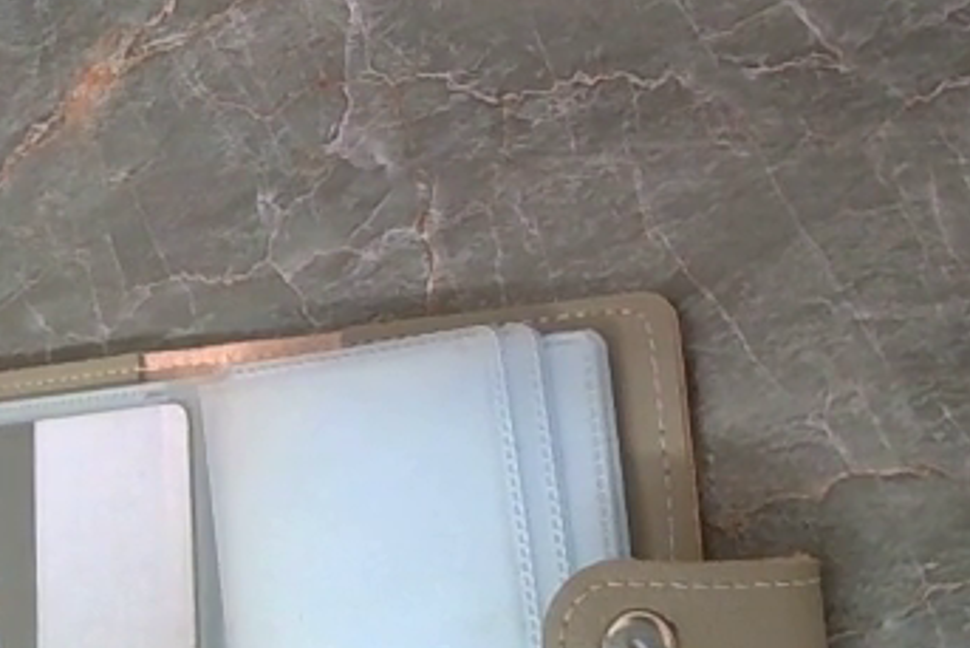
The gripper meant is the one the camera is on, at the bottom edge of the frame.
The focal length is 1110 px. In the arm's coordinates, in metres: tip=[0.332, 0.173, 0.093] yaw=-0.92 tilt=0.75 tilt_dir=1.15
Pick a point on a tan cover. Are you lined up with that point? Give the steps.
Tan cover: at (748, 621)
Spot straight below the gripper: (716, 556)
Error right in the image ≈ 0.004 m
Error up in the image ≈ -0.008 m
Image right, in the arm's axes = (cos(yaw), sin(yaw)) = (cos(-0.92), sin(-0.92)) = (0.606, -0.796)
Image up, in the arm's axes = (-sin(yaw), cos(yaw)) = (0.796, 0.606)
Move = error right × image right + error up × image up = 0.004 × (0.606, -0.796) + (-0.008) × (0.796, 0.606) = (-0.004, -0.008) m
New position = tip + move = (0.332, 0.173) + (-0.004, -0.008) = (0.328, 0.165) m
Distance to move = √((-0.004)² + (-0.008)²) = 0.009 m
Lined up (within 0.02 m)? 0.009 < 0.02, so yes
